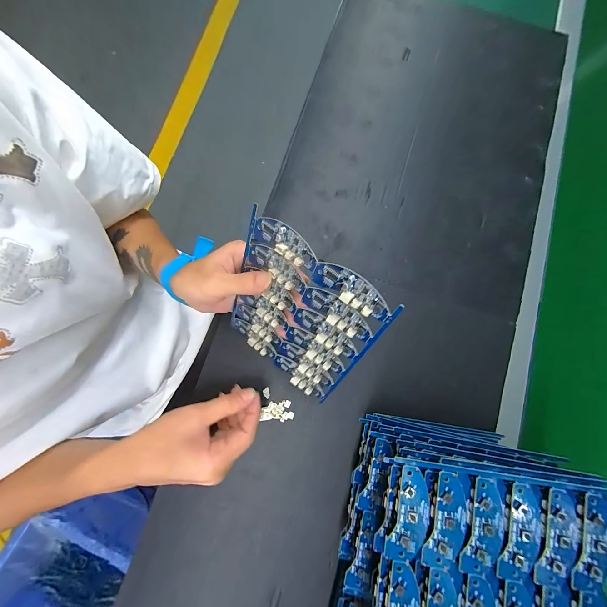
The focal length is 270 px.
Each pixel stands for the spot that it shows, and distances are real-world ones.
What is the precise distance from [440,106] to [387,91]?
81mm

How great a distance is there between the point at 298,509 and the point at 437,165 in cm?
48.1

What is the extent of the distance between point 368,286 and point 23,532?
1102mm

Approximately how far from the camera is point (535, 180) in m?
0.39

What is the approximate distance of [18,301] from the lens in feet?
0.68

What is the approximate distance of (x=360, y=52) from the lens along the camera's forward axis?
412mm

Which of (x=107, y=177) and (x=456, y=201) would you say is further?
(x=456, y=201)

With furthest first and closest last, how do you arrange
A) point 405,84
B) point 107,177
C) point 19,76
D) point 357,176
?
point 405,84 → point 357,176 → point 107,177 → point 19,76

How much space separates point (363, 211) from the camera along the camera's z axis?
1.201ft

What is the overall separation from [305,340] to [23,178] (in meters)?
0.25

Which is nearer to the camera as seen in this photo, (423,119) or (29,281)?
(29,281)

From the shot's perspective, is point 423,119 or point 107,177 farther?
point 423,119

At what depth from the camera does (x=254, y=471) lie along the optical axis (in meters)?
0.30

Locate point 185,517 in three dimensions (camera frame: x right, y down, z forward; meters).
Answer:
(-0.135, 0.245, 0.306)

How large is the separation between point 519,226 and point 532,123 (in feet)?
0.61

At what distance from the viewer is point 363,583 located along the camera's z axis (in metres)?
0.24

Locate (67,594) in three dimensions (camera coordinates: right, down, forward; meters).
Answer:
(-0.755, 0.933, 0.858)

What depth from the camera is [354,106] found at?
40.1cm

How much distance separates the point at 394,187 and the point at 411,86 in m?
0.18

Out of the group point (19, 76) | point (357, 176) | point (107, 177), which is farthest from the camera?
point (357, 176)

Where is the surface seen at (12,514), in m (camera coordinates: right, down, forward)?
(-0.265, 0.192, 0.243)

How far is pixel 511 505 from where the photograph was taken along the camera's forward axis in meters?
0.19

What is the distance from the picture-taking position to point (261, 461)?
308mm
